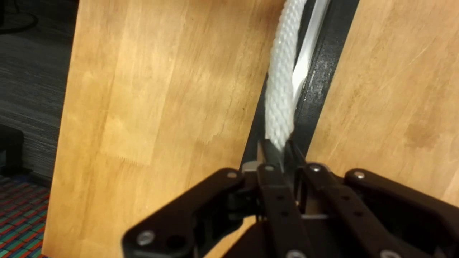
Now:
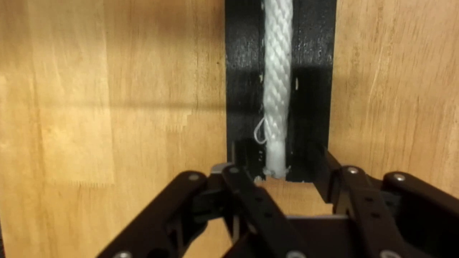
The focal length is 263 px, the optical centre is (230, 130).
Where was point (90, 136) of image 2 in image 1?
[142, 129]
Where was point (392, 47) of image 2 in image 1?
[351, 131]
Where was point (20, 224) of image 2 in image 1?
[70, 175]
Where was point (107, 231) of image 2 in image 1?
[134, 195]
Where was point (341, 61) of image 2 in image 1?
[320, 131]
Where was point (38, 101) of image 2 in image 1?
[111, 96]
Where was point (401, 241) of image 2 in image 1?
on the gripper
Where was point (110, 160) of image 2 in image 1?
[151, 149]
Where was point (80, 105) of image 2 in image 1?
[140, 107]
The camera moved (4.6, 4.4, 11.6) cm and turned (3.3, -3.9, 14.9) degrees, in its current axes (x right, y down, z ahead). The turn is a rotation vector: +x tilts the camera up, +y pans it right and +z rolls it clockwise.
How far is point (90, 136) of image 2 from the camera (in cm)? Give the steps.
Same point in image 1: (142, 129)
Lens distortion: small
Without the rotation = (142, 129) rotated by (-3.3, 3.9, -14.9) degrees = (166, 164)
Disparity in x = 166 − 90 = 76 px
Pixels from centre = 166 − 230 = -64 px
Depth = (focal length × move right − pixels from centre × move ahead) ÷ disparity = (263 × 4.6 − (-64) × 11.6) ÷ 76 = (1209.8 − (-742.4)) ÷ 76 = 1952.2 ÷ 76 = 25.7 cm
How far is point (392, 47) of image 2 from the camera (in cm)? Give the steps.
Same point in image 1: (351, 131)
Lens distortion: small
Without the rotation = (351, 131) rotated by (-3.3, 3.9, -14.9) degrees = (371, 112)
Disparity in y = 112 − 47 = 65 px
Pixels from centre = 112 − 130 = -18 px
Depth = (focal length × move down − pixels from centre × move ahead) ÷ disparity = (263 × 4.4 − (-18) × 11.6) ÷ 65 = (1157.2 − (-208.8)) ÷ 65 = 1366 ÷ 65 = 21.0 cm
